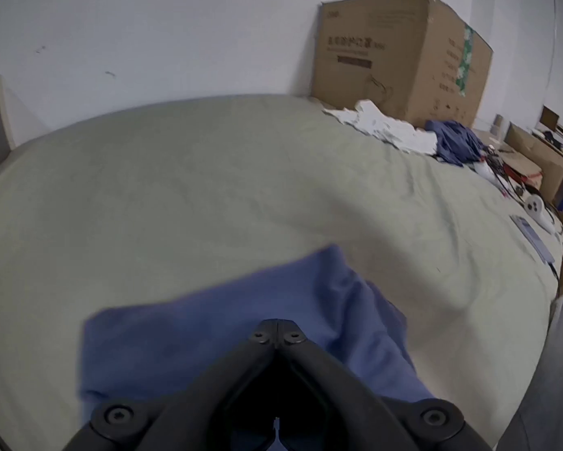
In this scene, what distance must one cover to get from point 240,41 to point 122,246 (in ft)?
3.220

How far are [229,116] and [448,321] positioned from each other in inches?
26.48

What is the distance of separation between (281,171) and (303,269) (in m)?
0.202

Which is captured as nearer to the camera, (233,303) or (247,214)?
(233,303)

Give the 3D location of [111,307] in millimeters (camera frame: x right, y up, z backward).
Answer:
(-149, -73, -158)

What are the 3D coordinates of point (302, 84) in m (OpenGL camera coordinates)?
(0.104, 0.702, -1.006)

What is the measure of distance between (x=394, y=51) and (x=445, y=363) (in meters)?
0.806

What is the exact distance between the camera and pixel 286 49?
861 millimetres

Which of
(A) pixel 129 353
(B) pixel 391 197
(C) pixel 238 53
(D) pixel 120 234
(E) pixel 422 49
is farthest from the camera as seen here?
(C) pixel 238 53

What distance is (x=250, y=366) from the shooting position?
71mm

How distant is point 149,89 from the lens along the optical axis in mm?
752

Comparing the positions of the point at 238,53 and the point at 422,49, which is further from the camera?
the point at 238,53

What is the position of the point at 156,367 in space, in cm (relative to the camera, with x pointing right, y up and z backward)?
(-8.6, -9.8, -12.5)

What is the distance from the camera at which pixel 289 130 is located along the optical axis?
529mm

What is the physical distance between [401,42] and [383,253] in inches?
27.41

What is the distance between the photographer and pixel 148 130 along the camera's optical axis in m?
0.493

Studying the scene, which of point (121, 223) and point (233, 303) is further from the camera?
point (121, 223)

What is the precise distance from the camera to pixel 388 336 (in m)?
0.158

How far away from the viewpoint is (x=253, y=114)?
24.97 inches

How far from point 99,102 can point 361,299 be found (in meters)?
1.137

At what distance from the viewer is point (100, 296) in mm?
164

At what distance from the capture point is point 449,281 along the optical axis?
0.216 m

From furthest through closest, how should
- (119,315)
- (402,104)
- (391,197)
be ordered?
(402,104) > (391,197) > (119,315)
